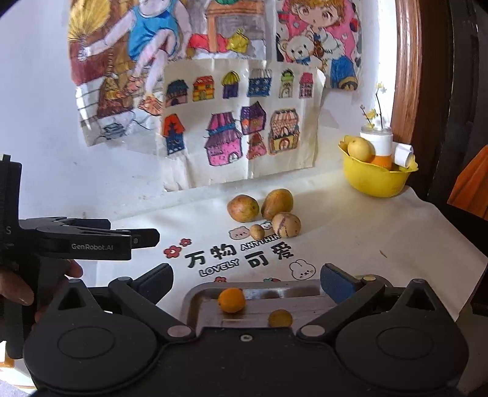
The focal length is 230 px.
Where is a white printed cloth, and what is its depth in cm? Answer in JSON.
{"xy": [366, 238], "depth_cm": 39.1}
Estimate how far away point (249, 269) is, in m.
0.349
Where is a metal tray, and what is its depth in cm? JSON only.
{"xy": [198, 296], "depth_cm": 29.8}
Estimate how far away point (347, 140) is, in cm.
54.9
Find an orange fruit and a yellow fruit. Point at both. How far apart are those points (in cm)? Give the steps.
Orange fruit: pixel (231, 300), depth ≈ 27.5 cm
Yellow fruit: pixel (360, 149), depth ≈ 42.9 cm
Difference in the image plane ≈ 35.6 cm
Depth difference = 42.9 - 27.5 = 15.4 cm
Total distance = sqrt(difference in the image plane^2 + depth difference^2) = sqrt(35.6^2 + 15.4^2) = 38.8 cm
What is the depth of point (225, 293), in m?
0.283
